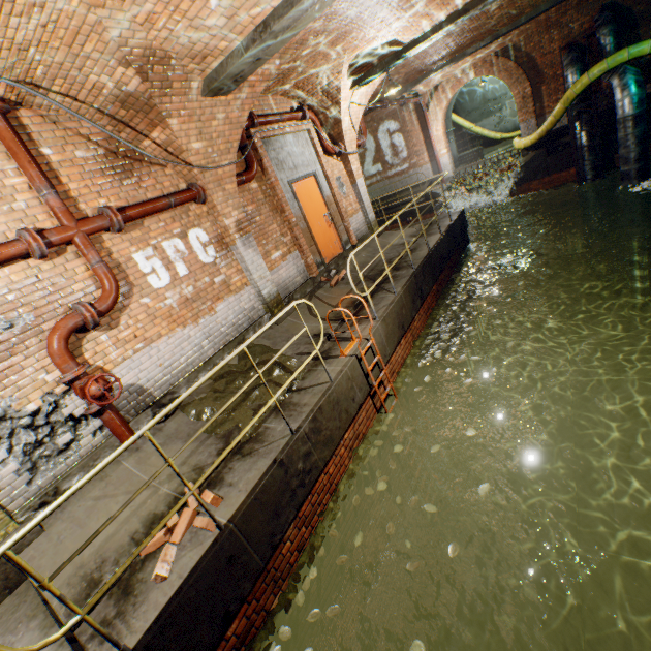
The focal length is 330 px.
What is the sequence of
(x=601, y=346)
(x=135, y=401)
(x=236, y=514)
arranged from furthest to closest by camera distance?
(x=601, y=346) > (x=135, y=401) > (x=236, y=514)

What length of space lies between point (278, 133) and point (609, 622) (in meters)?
10.9

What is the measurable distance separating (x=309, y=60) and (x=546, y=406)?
402 inches

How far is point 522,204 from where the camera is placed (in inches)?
564

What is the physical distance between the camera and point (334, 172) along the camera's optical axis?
9447mm

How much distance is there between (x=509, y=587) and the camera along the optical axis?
5.94 metres

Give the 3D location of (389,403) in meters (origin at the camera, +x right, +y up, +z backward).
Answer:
(1.16, -1.42, -6.02)

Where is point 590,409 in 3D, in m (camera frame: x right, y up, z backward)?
(6.91, -2.19, -8.61)

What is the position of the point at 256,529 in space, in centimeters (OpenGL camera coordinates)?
(-71, -212, -345)

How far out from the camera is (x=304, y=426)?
13.6ft

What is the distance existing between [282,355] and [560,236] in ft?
47.9

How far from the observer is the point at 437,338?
8.27m

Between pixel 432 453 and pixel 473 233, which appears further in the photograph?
pixel 473 233

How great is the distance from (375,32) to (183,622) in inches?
372

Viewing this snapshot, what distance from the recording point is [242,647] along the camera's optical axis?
129 inches

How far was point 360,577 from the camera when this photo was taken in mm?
4843

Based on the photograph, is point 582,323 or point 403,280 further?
point 582,323

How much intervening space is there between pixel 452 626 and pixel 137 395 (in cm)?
637

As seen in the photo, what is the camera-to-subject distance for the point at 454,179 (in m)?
17.1

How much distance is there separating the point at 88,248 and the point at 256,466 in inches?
141

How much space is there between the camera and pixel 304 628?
3913 mm

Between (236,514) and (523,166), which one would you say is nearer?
(236,514)

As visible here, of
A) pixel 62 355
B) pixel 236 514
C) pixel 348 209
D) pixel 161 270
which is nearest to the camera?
pixel 236 514
